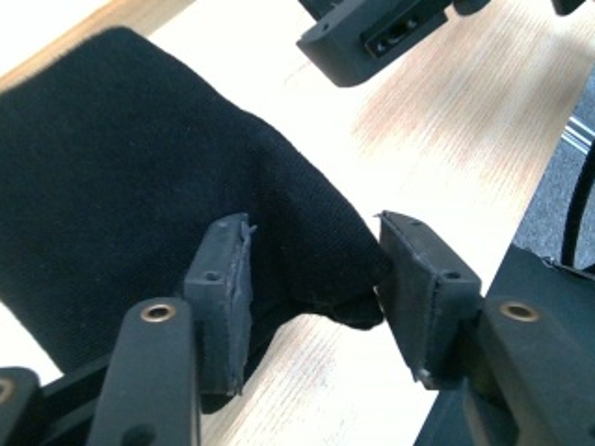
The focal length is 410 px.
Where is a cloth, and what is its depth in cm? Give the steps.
Position in the image: (75, 181)
Edge pixels: (36, 335), (267, 125)
Size in the image = √((267 − 36)² + (335 − 125)²) = 312 px
Physical size ≈ 7.0 cm
Distance from the camera = focal length × physical size / size in the image = 410 × 7.0 / 312 = 9.2 cm
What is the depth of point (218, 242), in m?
0.085
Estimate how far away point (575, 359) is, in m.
0.055
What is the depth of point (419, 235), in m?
0.085
